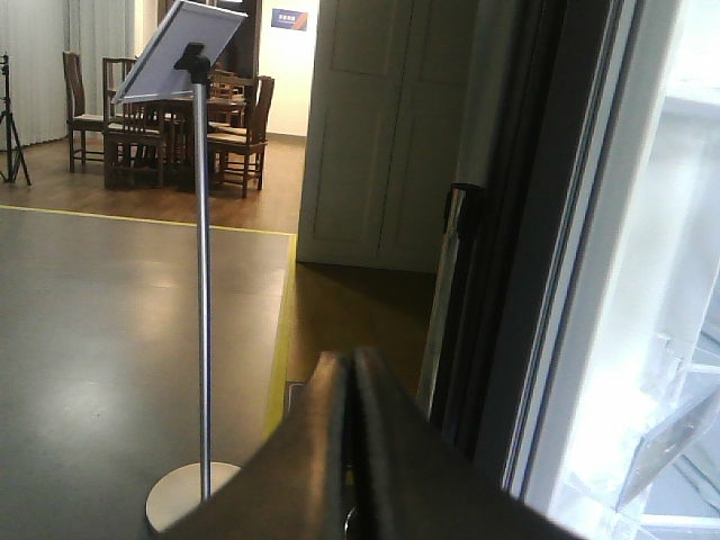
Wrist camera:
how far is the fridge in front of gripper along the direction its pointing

Approximately 319 mm

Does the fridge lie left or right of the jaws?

Right

